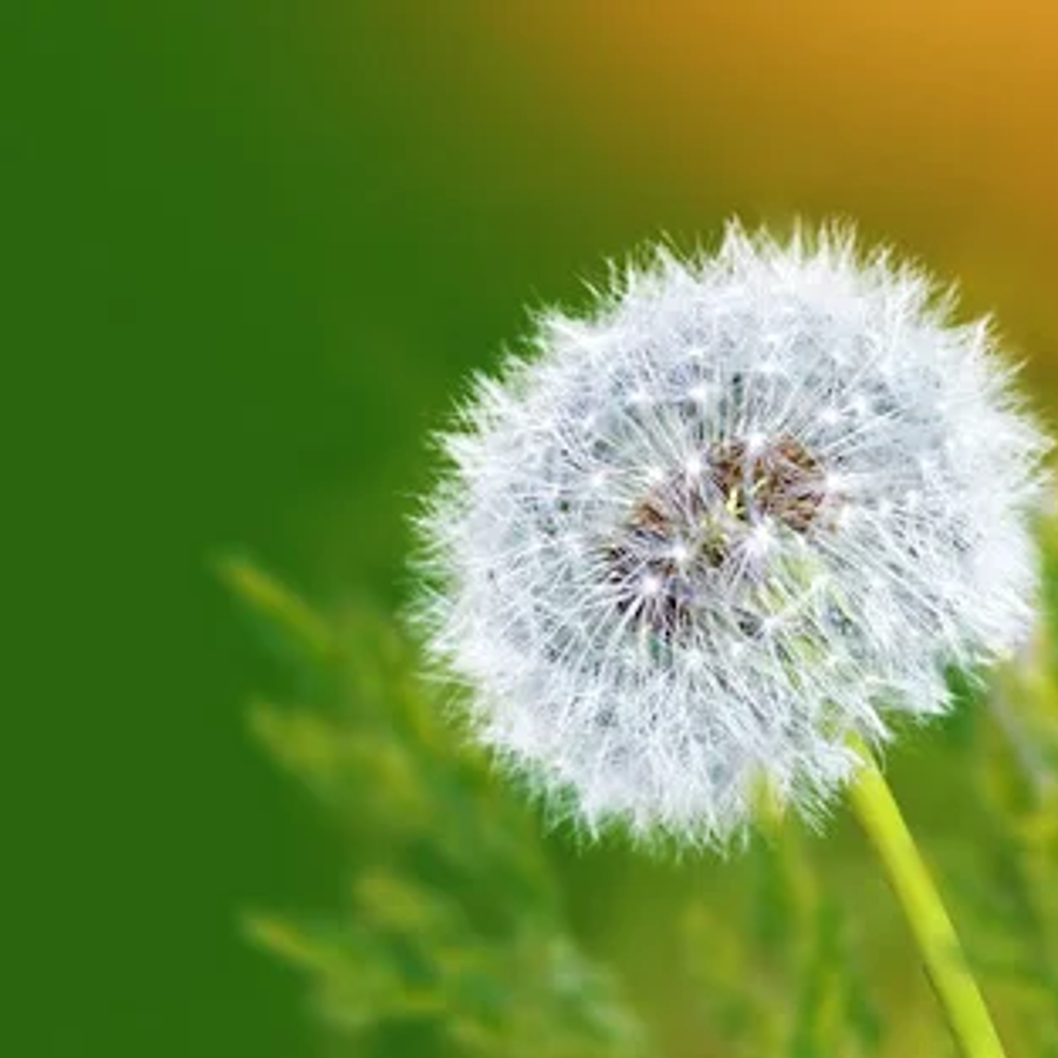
**Question:** From this vantage point, how far off is the seed head center at column 711, row 532?
(A) 25.7cm (B) 14.1cm
**Answer:** A

**Question:** How much is the width of the seed head center at column 711, row 532?
**Answer:** 1.2cm.

**Question:** length the seed head center at column 711, row 532 please
**Answer:** 1.7cm.

